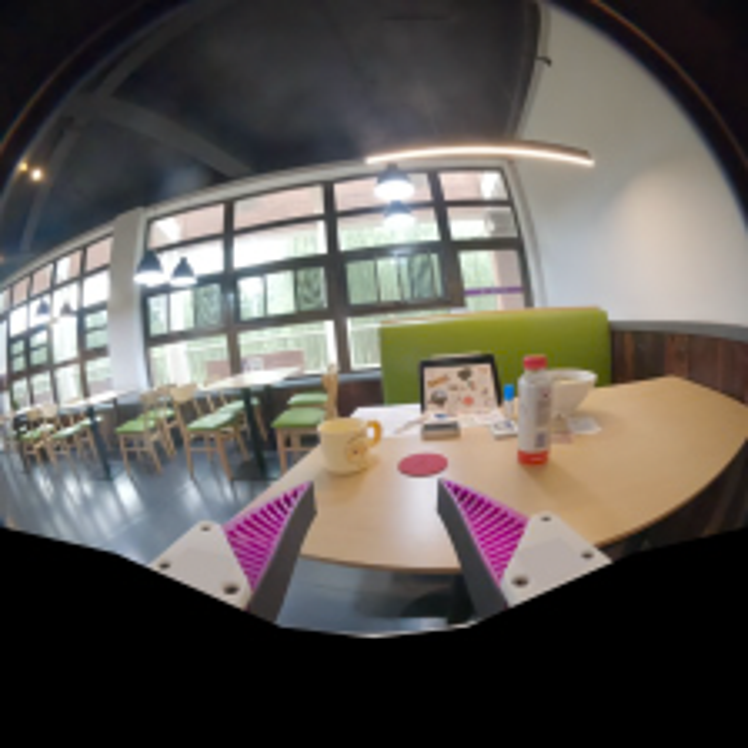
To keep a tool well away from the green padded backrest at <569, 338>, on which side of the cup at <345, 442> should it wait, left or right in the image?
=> Left
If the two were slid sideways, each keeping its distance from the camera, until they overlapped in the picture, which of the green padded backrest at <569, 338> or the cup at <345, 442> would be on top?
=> The cup
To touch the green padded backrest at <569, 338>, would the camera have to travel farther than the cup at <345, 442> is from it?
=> Yes
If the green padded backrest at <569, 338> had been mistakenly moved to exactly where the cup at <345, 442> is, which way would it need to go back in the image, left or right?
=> Right
